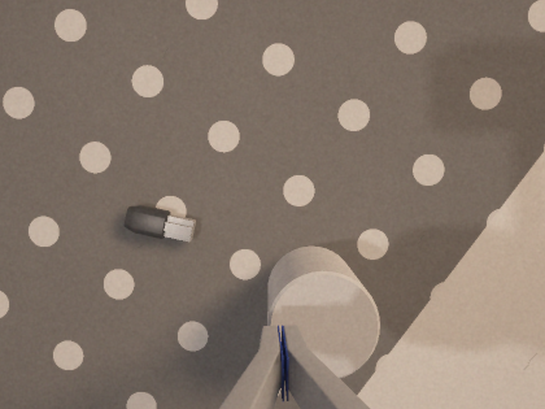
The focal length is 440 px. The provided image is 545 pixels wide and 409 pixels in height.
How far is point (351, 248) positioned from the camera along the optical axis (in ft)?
0.824

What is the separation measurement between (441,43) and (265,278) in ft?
0.535

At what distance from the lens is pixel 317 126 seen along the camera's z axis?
24.4cm

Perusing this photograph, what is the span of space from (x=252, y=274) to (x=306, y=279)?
6.6 cm

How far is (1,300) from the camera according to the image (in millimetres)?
252

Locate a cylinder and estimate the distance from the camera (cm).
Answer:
(325,307), 19.3 cm

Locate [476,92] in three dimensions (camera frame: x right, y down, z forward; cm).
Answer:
(11.3, -6.2, 24.3)

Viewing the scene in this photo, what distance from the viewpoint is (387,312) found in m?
0.255

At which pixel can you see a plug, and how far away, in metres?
[158,223], 0.237 metres

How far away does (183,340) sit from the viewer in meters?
0.255

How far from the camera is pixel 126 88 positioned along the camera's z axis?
241 millimetres

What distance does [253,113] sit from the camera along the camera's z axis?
0.243 m

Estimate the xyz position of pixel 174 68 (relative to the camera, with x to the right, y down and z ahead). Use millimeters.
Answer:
(-54, -75, 241)

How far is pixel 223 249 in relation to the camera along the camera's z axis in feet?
0.822
